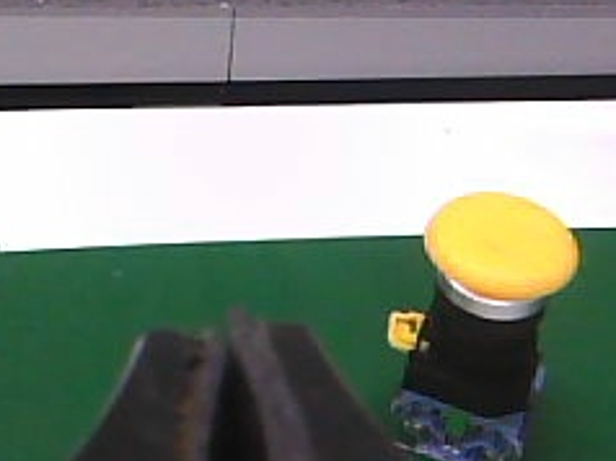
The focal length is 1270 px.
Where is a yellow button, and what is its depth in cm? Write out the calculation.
Pixel: (506, 247)
Opposite edges: (425, 246), (575, 246)
Apparent size = 575 - 425 = 150 px
True size ≈ 3.9 cm
Distance from the camera = focal length × true size / apparent size = 1270 × 3.9 / 150 = 33.0 cm
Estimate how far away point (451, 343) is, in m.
0.344
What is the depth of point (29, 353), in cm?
38.7
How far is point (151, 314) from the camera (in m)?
0.403
